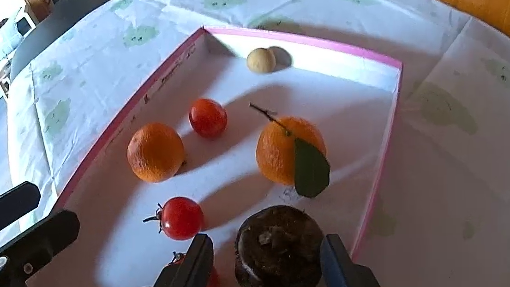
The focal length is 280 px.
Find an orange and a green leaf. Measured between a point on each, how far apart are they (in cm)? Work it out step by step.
Orange: at (276, 147), depth ≈ 15.8 cm
Green leaf: at (312, 166), depth ≈ 15.2 cm
Offset in the image plane ≈ 2.2 cm
Depth offset = 15.8 − 15.2 = 0.6 cm
Total distance = √(offset in the image plane² + depth offset²) = √(2.2² + 0.6²) = 2.3 cm
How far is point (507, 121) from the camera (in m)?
0.184
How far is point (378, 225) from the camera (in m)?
0.161
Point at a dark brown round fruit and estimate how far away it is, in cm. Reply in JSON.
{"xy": [278, 241], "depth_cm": 13.4}
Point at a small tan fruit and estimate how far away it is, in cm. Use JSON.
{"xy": [261, 60], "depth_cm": 22.4}
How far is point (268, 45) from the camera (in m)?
0.231
